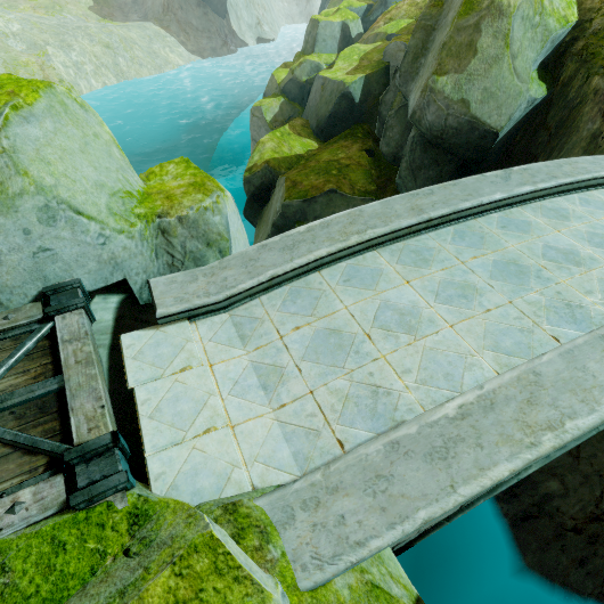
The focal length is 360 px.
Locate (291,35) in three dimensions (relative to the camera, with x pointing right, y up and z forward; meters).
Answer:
(-2.03, 48.25, 69.70)

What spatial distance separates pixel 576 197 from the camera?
653 centimetres

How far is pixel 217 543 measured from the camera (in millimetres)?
2256

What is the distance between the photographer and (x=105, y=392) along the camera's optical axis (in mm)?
3805

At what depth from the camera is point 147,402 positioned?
3.73 metres

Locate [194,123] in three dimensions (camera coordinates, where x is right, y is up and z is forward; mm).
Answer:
(-12538, 20547, 43517)

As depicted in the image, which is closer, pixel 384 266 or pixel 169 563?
pixel 169 563

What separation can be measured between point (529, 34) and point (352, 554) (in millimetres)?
11250

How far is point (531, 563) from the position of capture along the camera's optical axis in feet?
29.9

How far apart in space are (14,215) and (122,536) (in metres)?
3.73

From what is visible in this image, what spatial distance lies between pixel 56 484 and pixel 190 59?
55.3 m

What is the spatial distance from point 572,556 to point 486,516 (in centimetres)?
208

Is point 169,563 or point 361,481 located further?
point 361,481

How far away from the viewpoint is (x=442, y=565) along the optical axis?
34.8 feet

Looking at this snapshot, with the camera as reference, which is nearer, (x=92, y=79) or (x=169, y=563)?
(x=169, y=563)

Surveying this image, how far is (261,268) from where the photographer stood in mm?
4820

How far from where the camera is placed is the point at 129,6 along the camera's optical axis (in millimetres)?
48793

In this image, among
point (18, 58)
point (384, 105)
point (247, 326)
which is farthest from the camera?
point (18, 58)

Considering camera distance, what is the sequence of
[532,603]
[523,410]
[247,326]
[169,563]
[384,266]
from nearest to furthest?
[169,563]
[523,410]
[247,326]
[384,266]
[532,603]

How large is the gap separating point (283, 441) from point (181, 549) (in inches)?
59.6

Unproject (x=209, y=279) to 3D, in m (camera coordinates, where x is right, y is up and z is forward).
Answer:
(-1.23, 0.28, 4.83)

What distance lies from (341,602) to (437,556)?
10759 millimetres

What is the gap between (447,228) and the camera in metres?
5.69
